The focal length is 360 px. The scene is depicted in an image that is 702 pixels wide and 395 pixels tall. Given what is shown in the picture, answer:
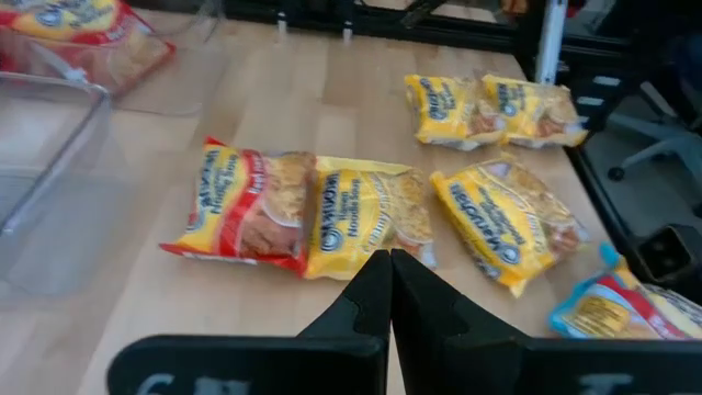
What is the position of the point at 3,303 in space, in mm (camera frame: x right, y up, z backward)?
(-265, -77, -267)

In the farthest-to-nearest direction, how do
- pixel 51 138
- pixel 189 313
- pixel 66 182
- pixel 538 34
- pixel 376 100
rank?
pixel 538 34 > pixel 376 100 > pixel 51 138 > pixel 189 313 > pixel 66 182

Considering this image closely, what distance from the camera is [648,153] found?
1658mm

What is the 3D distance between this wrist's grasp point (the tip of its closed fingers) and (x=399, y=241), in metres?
0.192

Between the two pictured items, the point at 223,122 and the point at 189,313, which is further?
the point at 223,122

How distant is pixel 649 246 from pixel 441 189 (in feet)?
0.685

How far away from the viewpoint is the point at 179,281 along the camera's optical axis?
0.292m

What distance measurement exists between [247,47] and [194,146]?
224 mm

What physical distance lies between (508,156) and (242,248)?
0.298 metres

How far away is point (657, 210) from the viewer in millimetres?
1544

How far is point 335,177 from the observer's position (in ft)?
1.153

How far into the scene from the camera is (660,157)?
178.5 cm

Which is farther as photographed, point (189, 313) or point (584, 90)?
point (584, 90)

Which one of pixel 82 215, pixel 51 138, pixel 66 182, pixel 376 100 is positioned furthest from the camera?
pixel 376 100

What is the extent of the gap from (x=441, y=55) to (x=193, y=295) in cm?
52.0

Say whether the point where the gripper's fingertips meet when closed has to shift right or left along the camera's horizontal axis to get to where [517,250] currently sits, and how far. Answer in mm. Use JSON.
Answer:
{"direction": "right", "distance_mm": 138}

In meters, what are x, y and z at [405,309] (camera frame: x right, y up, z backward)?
(0.012, -0.025, -0.081)

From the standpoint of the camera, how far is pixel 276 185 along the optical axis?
0.308 metres

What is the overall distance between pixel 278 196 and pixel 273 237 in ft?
0.120

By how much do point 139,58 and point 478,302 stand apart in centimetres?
48.7

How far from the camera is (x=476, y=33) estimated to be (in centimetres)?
61.5

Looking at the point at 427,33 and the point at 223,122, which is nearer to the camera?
the point at 223,122

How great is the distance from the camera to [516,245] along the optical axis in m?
0.325

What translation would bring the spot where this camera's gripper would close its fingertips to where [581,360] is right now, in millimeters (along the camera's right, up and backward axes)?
(13, 3, 75)

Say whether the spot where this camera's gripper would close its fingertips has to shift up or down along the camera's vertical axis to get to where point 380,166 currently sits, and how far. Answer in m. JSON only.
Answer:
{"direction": "up", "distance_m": 0.055}

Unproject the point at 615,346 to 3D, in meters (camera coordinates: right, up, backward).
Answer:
(0.026, -0.014, -0.035)

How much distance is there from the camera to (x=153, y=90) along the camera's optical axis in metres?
0.442
